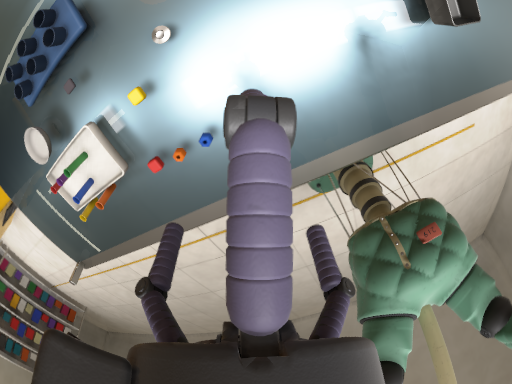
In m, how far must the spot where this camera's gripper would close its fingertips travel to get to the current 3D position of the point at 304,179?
0.315

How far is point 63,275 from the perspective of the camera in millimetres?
2418

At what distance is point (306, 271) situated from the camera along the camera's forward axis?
2201mm

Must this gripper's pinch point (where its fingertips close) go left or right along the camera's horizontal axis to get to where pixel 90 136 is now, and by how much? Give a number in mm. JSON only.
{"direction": "left", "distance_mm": 303}

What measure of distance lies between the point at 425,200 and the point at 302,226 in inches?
49.91

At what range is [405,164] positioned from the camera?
1.383 meters

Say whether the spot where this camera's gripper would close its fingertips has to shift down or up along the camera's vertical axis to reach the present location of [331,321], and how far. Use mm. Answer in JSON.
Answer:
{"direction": "down", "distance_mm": 59}

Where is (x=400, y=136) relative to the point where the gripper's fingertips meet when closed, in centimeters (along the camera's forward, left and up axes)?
(23.6, -30.5, 11.8)

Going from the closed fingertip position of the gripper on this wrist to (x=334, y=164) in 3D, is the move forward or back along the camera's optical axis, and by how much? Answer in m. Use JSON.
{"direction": "forward", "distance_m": 0.276}

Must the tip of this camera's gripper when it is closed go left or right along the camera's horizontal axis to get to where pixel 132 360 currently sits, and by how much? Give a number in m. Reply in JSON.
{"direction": "left", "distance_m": 0.024}

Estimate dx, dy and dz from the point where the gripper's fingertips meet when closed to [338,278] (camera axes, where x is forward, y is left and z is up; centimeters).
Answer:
(-1.8, -5.4, -4.7)

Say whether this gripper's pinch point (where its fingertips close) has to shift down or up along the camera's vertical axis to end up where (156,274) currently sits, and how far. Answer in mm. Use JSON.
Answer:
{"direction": "down", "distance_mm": 44}

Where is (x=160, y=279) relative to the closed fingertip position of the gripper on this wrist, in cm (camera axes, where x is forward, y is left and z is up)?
(-2.5, 4.8, -4.6)

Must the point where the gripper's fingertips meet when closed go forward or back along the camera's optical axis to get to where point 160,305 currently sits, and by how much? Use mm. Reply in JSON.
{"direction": "back", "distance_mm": 39}

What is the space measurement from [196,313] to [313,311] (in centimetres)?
189.1

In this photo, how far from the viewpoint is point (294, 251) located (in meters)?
1.946

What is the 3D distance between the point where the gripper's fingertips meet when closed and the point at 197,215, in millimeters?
371

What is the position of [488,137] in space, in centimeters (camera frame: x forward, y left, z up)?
(118.8, -231.3, 54.2)

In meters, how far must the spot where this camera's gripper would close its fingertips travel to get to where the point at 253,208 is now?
0.092

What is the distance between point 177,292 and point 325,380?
9.585 ft
